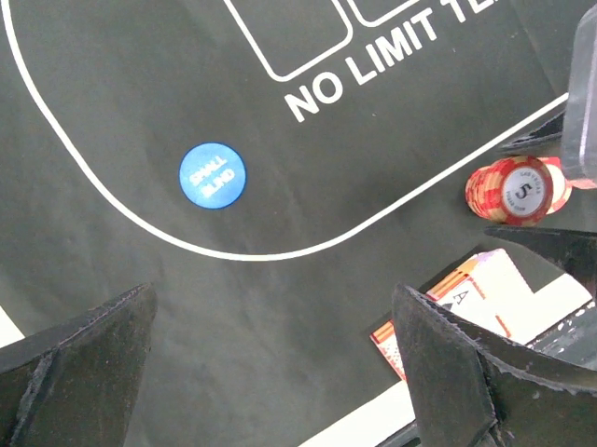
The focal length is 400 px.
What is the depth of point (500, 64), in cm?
31.2
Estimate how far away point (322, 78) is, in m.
0.301
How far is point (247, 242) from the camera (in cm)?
30.9
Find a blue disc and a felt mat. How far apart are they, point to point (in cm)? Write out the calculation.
Blue disc: at (213, 176), depth: about 29.8 cm
Felt mat: at (79, 94), depth: about 28.6 cm
Offset across the image: about 11.0 cm
Depth offset = 29.8 - 28.6 = 1.2 cm
Distance = sqrt(offset across the image^2 + depth offset^2) = sqrt(11.0^2 + 1.2^2) = 11.1 cm
